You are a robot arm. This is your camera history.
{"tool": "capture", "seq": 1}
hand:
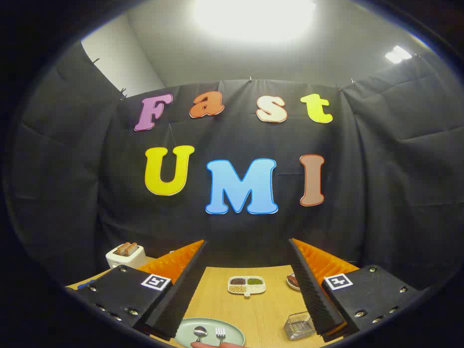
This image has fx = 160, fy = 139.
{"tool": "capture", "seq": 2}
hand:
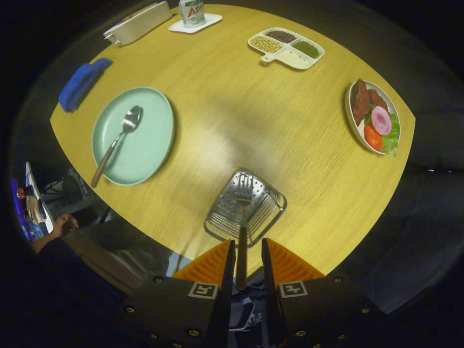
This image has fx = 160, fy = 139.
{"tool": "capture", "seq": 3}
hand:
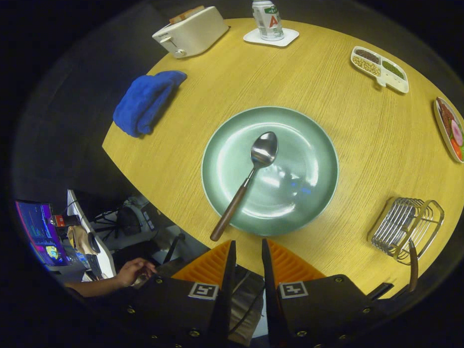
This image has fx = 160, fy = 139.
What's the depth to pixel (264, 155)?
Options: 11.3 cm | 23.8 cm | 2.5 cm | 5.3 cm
23.8 cm
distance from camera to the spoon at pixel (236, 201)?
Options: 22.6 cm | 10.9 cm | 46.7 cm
22.6 cm
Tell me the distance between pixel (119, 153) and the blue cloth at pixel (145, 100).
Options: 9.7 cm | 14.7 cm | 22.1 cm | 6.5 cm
22.1 cm
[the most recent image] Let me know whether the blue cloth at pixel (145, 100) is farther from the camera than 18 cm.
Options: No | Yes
Yes
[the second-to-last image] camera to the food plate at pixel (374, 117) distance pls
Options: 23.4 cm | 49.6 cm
23.4 cm
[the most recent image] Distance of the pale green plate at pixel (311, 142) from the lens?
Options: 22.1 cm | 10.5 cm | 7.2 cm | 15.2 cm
22.1 cm
